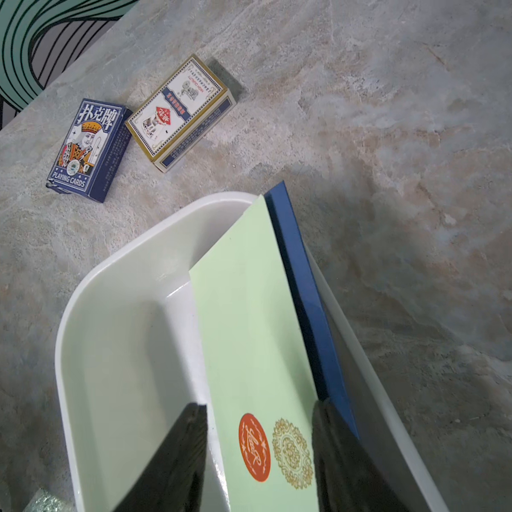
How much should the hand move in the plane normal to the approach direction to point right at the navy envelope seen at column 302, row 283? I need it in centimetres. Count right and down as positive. (1.9, -2.6)
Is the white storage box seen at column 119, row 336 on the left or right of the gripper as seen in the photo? left
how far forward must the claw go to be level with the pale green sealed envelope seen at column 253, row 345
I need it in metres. 0.045
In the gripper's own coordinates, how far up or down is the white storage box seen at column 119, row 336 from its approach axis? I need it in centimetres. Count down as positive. 5.8
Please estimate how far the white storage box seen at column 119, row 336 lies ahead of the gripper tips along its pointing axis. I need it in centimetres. 10.1
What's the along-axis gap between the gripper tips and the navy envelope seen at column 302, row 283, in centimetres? 3.7
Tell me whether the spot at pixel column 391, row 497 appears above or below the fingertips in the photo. below
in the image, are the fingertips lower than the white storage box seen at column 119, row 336 yes
